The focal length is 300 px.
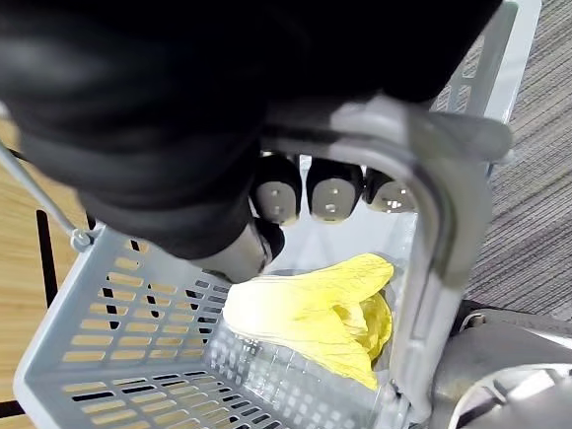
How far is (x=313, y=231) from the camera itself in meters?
0.356

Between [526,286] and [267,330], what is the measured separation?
0.461 metres

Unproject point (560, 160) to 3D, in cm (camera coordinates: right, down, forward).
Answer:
(49.0, -9.6, 54.0)

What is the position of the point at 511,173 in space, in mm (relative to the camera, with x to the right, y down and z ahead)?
(413, -75, 557)

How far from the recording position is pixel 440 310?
0.278 ft

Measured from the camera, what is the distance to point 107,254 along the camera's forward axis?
0.242 m

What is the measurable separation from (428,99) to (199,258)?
0.225 ft

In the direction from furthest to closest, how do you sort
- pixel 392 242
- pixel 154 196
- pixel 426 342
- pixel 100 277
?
1. pixel 392 242
2. pixel 100 277
3. pixel 426 342
4. pixel 154 196

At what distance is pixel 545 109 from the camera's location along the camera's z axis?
0.574m

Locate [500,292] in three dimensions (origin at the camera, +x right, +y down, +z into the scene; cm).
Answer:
(36.3, 13.2, 50.2)

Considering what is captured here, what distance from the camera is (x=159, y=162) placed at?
0.173 feet

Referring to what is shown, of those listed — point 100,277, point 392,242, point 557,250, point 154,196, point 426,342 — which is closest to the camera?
point 154,196

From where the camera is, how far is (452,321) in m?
0.093

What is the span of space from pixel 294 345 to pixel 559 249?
1.640 ft

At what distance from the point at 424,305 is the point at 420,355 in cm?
2.8

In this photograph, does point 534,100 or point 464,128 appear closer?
point 464,128

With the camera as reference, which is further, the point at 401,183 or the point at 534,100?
the point at 534,100

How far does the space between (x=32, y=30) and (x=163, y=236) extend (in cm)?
4.2

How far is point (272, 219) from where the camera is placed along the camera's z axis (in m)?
0.101

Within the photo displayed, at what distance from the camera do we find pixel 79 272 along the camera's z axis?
0.227 m

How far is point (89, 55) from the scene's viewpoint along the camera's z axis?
42 mm

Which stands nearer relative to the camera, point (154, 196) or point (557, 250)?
point (154, 196)

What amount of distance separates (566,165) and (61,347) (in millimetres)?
766
